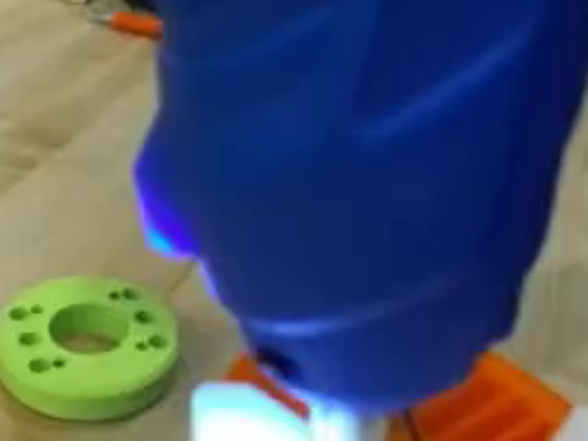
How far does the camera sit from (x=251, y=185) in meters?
0.11

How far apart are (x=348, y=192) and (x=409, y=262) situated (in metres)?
0.01

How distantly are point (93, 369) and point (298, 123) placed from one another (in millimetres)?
293

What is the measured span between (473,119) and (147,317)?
12.90 inches

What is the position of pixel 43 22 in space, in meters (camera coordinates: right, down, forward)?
(-0.229, -0.182, 0.775)

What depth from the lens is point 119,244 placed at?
0.49 m

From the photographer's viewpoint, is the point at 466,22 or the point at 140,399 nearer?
the point at 466,22

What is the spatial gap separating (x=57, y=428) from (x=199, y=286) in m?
0.13

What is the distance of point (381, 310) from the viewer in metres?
0.12

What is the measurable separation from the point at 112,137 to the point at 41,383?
274 mm

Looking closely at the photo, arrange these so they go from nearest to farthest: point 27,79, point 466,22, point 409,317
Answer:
point 466,22 < point 409,317 < point 27,79

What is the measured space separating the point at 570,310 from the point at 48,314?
291 millimetres

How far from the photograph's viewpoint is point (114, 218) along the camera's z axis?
518 mm

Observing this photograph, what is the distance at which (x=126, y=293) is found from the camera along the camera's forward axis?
0.43m

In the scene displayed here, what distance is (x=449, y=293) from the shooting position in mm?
122

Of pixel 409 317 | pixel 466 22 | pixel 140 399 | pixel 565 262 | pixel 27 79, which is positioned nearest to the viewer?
pixel 466 22

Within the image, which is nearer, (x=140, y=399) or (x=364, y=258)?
(x=364, y=258)

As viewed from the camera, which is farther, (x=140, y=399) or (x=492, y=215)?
(x=140, y=399)

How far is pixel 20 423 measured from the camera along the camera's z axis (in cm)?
36.5

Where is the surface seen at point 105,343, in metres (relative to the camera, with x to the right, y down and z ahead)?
(-0.093, 0.060, 0.413)

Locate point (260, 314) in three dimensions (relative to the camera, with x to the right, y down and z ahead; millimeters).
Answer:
(-5, 14, 127)

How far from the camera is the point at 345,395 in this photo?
0.434 feet

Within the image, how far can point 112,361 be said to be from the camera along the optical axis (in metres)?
0.38
